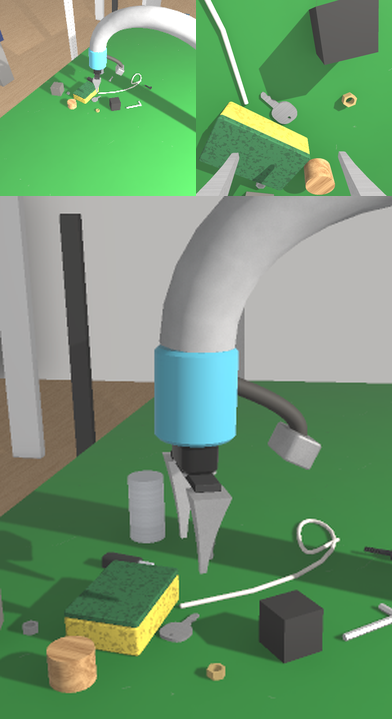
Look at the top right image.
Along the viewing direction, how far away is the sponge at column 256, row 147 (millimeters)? 157 millimeters
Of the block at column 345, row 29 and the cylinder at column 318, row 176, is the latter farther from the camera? yes
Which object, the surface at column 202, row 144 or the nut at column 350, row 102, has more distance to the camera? the surface at column 202, row 144
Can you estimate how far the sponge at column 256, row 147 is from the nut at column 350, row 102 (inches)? 4.3 inches
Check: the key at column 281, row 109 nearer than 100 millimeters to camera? no
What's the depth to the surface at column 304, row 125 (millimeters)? 187 millimeters
